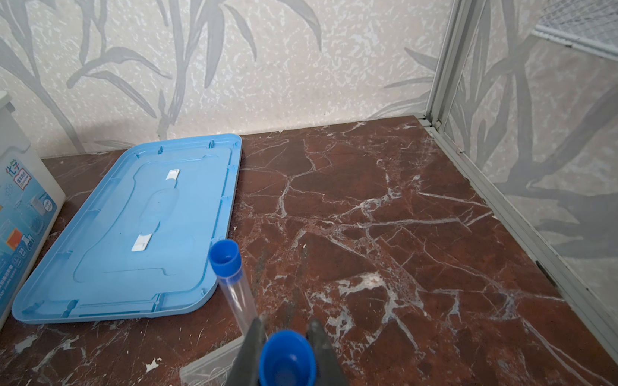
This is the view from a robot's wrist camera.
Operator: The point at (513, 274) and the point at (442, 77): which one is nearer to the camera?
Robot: The point at (513, 274) is closer.
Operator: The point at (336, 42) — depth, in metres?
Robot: About 0.476 m.
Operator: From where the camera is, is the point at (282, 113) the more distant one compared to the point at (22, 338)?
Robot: Yes.
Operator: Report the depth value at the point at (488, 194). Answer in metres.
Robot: Its depth is about 0.397 m.
